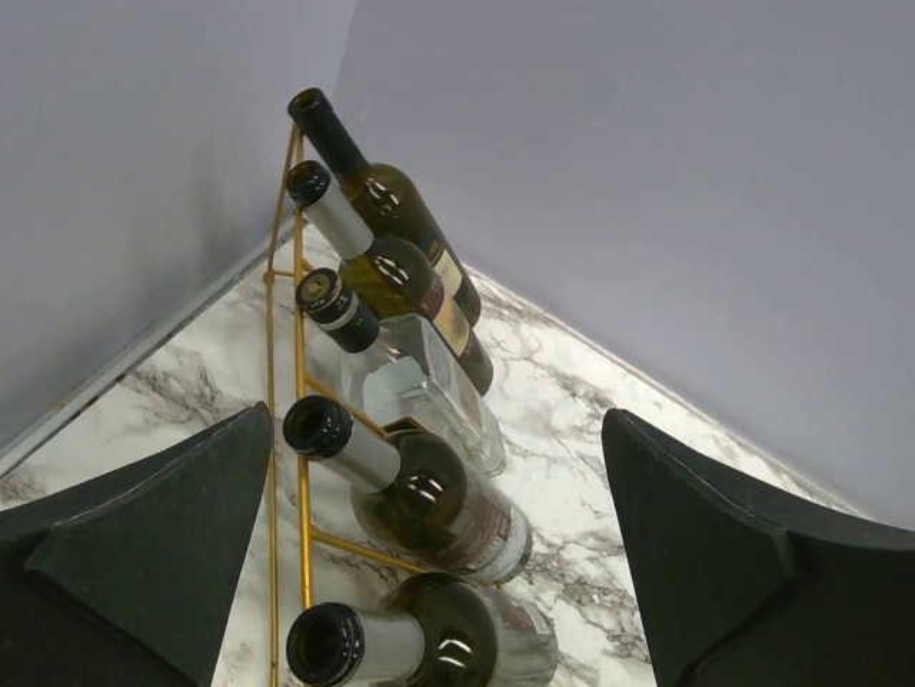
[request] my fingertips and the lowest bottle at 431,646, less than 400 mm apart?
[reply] yes
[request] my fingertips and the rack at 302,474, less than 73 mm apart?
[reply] no
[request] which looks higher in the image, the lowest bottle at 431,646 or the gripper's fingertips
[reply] the gripper's fingertips
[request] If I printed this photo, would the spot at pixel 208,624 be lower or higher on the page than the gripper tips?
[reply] lower
